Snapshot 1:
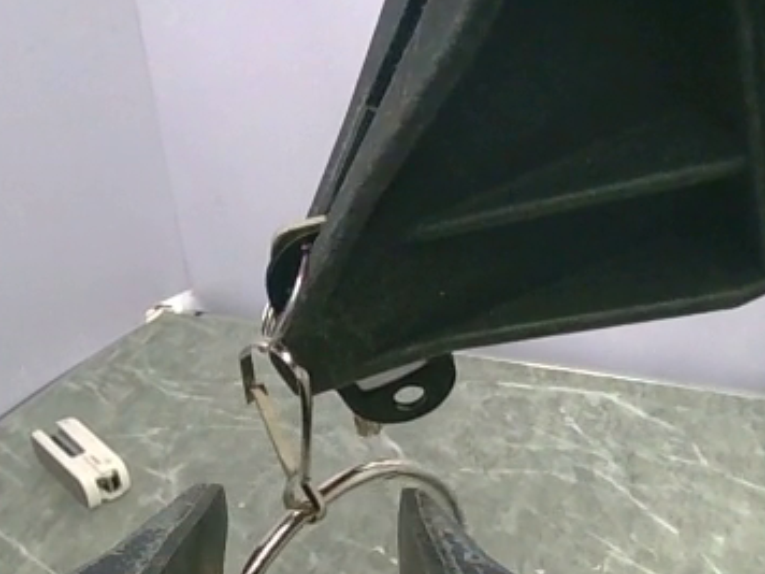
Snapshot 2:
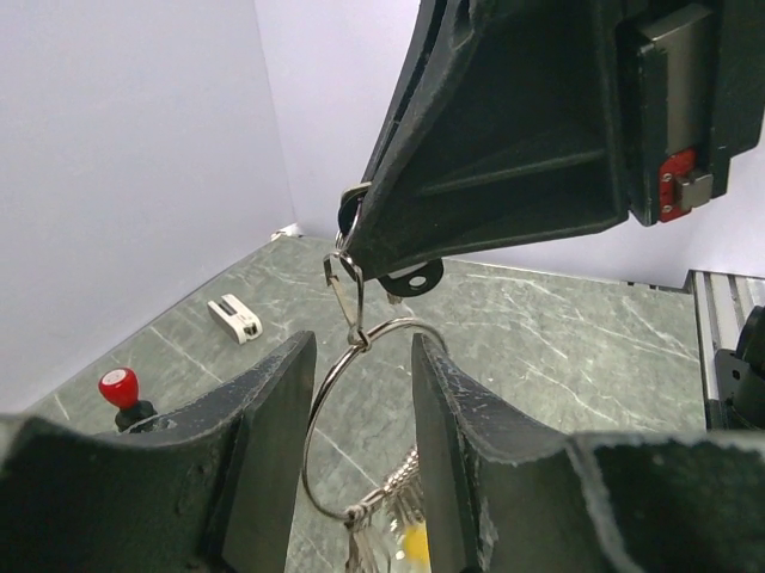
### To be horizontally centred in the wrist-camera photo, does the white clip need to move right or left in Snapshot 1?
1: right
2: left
1

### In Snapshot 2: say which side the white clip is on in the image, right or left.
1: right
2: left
2

